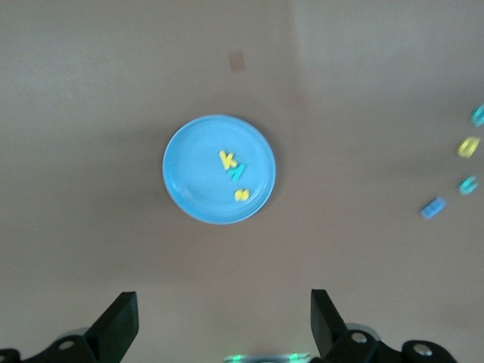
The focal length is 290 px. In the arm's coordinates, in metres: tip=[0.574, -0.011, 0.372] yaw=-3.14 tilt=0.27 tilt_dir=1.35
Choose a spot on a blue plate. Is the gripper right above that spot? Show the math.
Blue plate: at (202, 187)
Going straight down, the gripper lands at: (250, 146)
Error right in the picture ≈ -0.090 m
Error up in the picture ≈ -0.076 m
Picture right, in the arm's axes = (cos(yaw), sin(yaw)) = (cos(-3.14), sin(-3.14)) = (-1.000, -0.002)
Picture up, in the arm's axes = (-sin(yaw), cos(yaw)) = (0.002, -1.000)
Move = error right × picture right + error up × picture up = -0.090 × (-1.000, -0.002) + (-0.076) × (0.002, -1.000) = (0.090, 0.076) m
New position = tip + move = (0.574, -0.011) + (0.090, 0.076) = (0.664, 0.065) m
Length of the move = √(0.090² + 0.076²) = 0.118 m
Lined up (within 0.02 m)? 0.118 ≥ 0.02, so no
